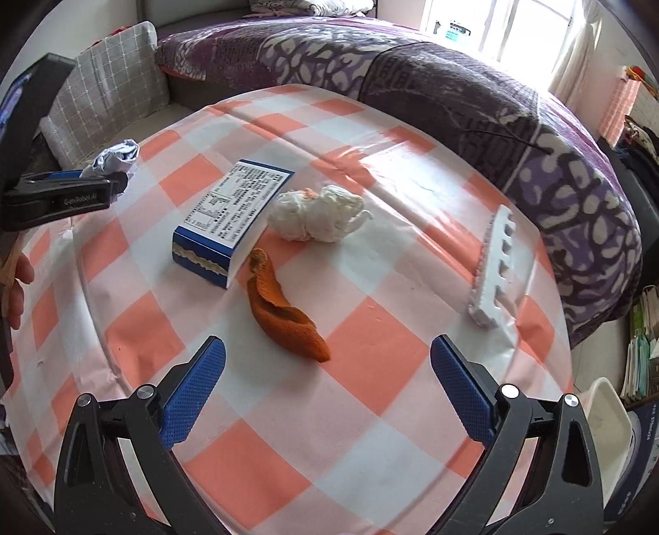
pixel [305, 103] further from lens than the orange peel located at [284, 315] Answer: Yes
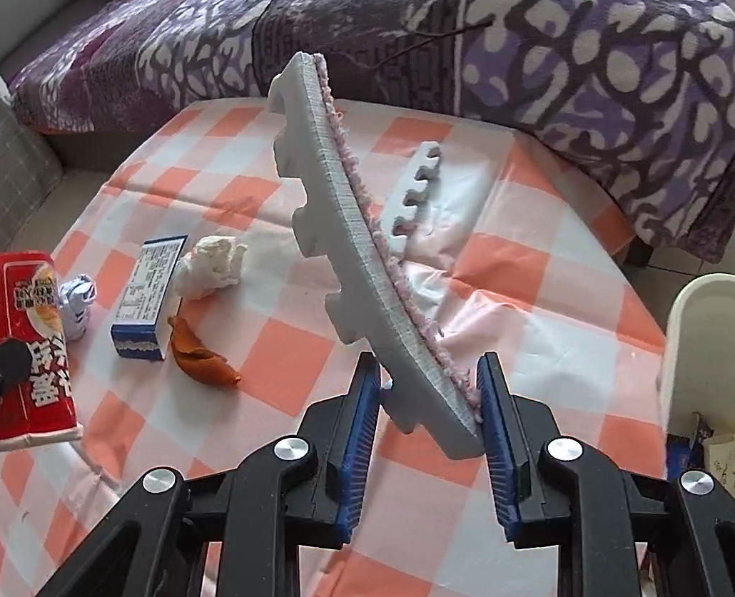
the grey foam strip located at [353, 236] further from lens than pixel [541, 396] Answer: No
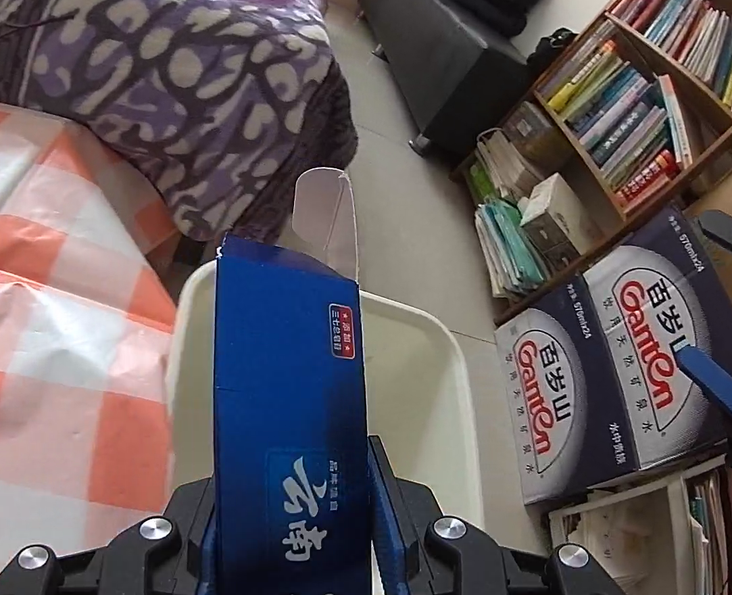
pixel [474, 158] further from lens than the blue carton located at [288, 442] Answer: Yes
